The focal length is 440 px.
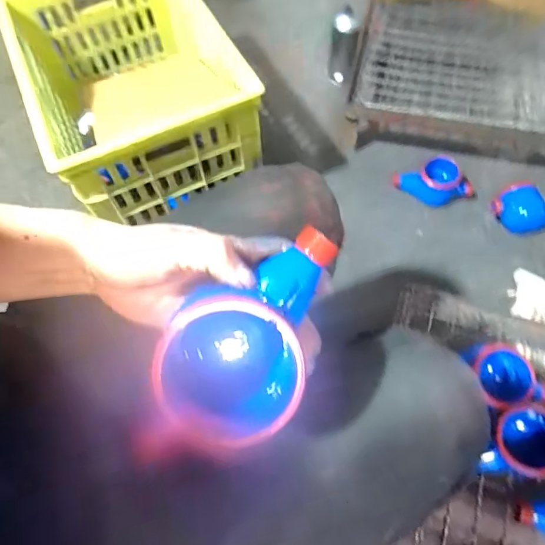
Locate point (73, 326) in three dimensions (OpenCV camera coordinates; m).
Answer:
(-0.175, 0.048, 0.389)

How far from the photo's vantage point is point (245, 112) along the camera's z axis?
716 mm

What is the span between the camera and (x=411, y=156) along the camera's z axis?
2.935 feet

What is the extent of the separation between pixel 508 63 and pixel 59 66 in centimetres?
99.0

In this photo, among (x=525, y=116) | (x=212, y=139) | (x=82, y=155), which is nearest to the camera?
(x=82, y=155)

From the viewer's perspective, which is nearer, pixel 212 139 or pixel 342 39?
pixel 212 139

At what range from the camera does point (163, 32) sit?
100.7 centimetres

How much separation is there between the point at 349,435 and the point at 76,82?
42.41 inches

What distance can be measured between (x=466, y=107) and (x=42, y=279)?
0.859 metres

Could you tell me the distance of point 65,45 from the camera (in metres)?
0.978

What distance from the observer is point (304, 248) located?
10.33 inches

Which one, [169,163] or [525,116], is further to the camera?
[525,116]

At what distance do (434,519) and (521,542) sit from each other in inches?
4.13

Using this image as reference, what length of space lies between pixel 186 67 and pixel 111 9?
19.2 centimetres

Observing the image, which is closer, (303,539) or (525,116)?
(303,539)

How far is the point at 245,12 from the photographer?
1.287 metres

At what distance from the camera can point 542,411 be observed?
554 millimetres

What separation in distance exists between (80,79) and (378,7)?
2.352 ft

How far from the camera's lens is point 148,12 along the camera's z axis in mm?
967

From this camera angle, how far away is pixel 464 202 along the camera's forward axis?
3.009 ft

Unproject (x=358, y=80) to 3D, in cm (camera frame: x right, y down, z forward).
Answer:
(17.9, -39.7, 91.4)

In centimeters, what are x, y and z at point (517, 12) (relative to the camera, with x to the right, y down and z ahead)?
(54.8, -58.1, 98.6)

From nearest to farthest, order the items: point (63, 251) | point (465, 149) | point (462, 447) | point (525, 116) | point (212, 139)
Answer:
point (63, 251) → point (462, 447) → point (212, 139) → point (525, 116) → point (465, 149)
